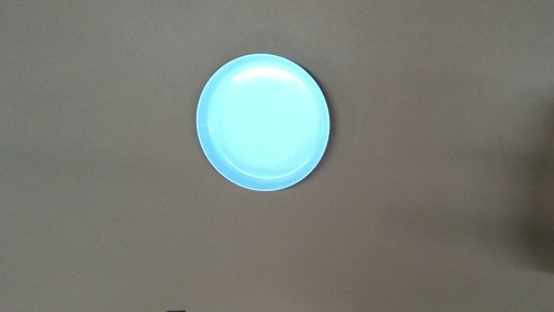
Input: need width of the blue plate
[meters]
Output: 0.187 m.
